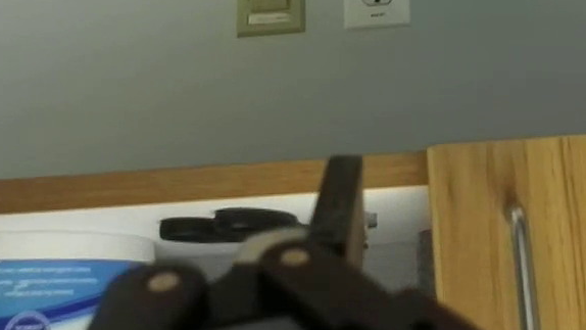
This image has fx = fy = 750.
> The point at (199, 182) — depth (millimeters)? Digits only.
388
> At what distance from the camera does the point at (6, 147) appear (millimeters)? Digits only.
801
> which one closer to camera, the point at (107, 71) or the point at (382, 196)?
point at (382, 196)
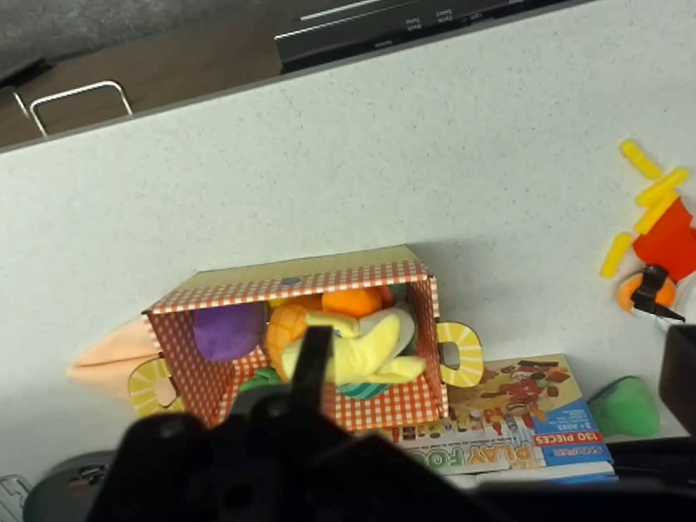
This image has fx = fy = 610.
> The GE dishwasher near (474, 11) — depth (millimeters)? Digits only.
586
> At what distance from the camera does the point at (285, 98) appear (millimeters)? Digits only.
566
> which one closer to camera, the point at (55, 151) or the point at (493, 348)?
point at (55, 151)
